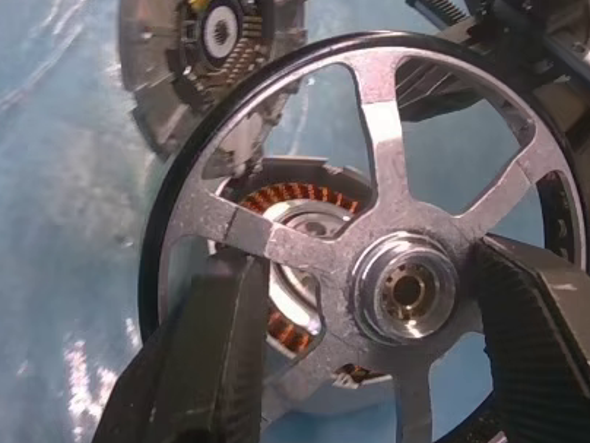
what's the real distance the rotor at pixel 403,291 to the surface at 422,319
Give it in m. 0.007 meters
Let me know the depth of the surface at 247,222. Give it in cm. 9.9 centimeters
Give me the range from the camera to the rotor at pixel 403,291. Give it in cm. 9.7 centimeters
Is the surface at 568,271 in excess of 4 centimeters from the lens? yes
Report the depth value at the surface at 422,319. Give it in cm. 9.9 centimeters
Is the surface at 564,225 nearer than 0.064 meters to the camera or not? no
